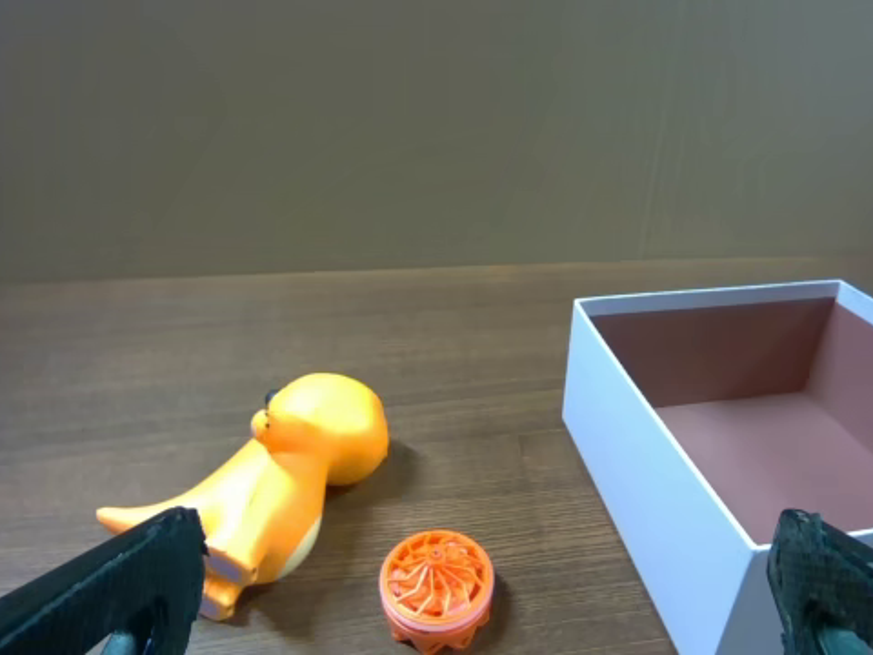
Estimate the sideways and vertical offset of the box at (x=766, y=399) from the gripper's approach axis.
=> right: 20.1 cm and down: 16.3 cm
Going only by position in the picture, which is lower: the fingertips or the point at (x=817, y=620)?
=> the point at (x=817, y=620)
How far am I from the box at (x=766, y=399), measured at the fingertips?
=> 39.1 cm
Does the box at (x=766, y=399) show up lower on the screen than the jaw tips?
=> no
